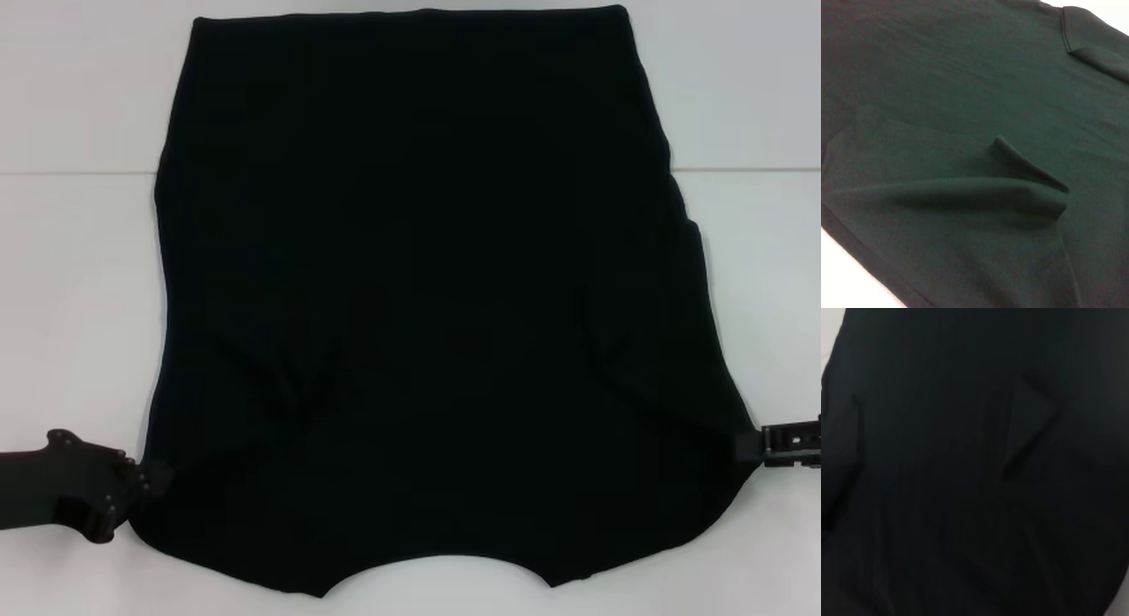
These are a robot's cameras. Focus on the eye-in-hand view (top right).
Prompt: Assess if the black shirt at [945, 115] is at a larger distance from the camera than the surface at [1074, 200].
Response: yes

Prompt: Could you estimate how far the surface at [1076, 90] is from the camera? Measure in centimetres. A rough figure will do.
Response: about 43cm

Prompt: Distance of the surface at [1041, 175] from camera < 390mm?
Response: yes

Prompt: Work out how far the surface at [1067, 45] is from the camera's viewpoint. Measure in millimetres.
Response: about 497mm

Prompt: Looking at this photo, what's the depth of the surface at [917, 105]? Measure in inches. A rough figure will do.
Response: about 14in

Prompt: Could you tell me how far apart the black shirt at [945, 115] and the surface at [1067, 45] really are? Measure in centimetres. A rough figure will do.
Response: about 22cm

